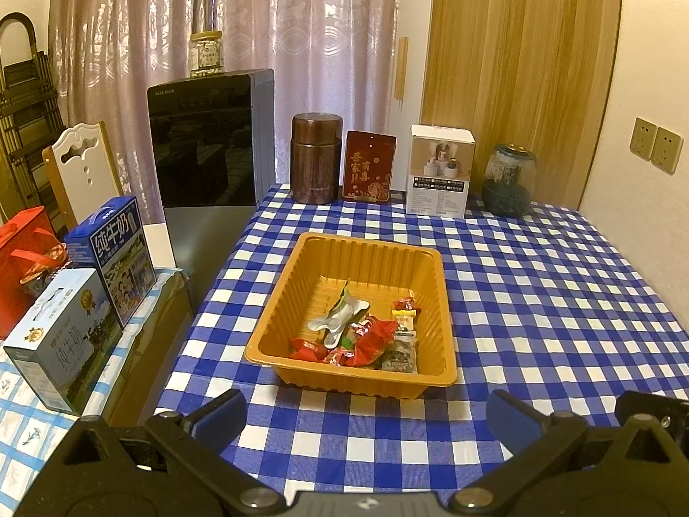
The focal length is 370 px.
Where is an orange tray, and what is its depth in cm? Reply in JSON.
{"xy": [429, 268], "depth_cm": 54.3}
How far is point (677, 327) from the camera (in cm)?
53.4
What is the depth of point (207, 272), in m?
1.12
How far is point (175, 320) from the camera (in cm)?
105.2
